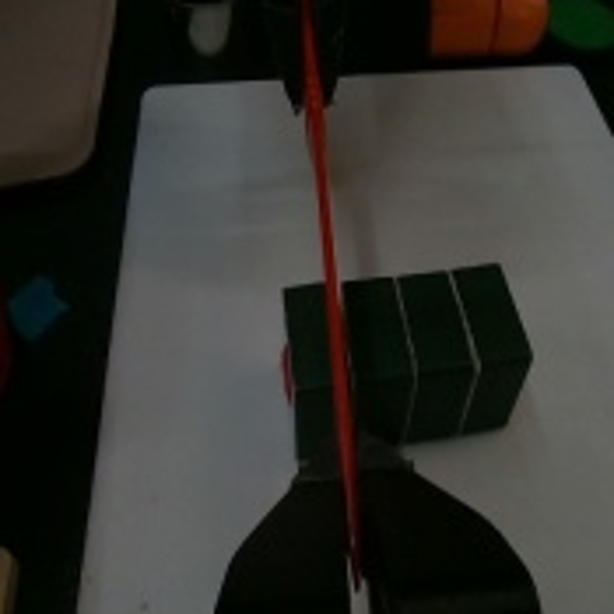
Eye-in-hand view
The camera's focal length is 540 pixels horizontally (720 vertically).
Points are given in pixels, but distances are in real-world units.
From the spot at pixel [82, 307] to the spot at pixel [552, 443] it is 22.7 cm.
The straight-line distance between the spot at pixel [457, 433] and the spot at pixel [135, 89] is 28.1 cm.
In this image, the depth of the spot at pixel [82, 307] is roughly 27.6 cm.
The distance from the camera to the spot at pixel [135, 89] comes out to 37.9 cm.
